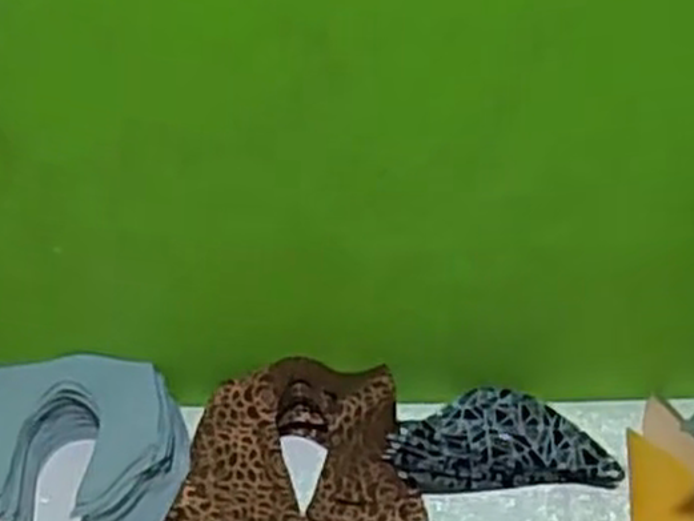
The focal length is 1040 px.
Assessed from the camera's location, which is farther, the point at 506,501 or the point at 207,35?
the point at 506,501

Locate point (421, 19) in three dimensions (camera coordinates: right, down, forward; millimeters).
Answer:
(39, -127, 556)

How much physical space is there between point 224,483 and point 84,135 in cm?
24.2

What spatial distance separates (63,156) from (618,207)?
33.0cm

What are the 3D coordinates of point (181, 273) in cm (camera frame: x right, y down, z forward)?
(-10.8, 0.9, 68.0)

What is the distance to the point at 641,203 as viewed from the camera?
2.050 ft

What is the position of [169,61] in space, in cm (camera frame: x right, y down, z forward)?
(-9.6, -10.8, 56.6)

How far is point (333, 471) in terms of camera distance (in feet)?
2.196

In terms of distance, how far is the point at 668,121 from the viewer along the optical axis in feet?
1.925

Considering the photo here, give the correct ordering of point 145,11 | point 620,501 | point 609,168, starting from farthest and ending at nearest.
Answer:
1. point 620,501
2. point 609,168
3. point 145,11

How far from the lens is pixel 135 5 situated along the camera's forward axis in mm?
548

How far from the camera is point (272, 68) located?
0.565 meters

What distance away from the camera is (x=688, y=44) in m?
0.559

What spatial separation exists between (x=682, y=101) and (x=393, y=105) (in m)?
0.158

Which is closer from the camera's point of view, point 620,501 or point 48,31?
point 48,31

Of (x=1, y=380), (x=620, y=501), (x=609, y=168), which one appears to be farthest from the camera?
(x=1, y=380)

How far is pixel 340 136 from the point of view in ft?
1.925

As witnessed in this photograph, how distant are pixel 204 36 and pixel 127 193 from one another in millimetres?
121

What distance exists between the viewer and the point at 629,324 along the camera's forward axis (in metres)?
0.706

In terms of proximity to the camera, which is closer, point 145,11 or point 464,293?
point 145,11

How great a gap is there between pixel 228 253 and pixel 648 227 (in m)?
0.260

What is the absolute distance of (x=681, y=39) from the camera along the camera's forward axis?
558 mm

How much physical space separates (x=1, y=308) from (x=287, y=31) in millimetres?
294
